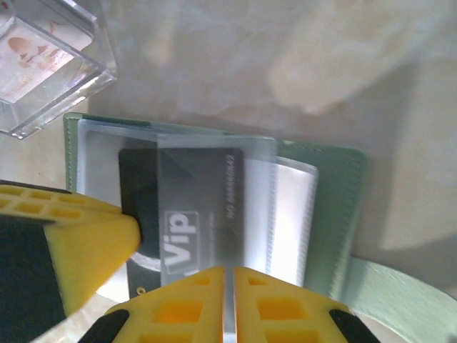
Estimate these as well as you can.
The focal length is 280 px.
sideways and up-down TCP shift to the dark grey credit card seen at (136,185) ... 4 cm left, then 1 cm up
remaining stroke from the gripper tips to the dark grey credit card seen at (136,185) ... 4 cm
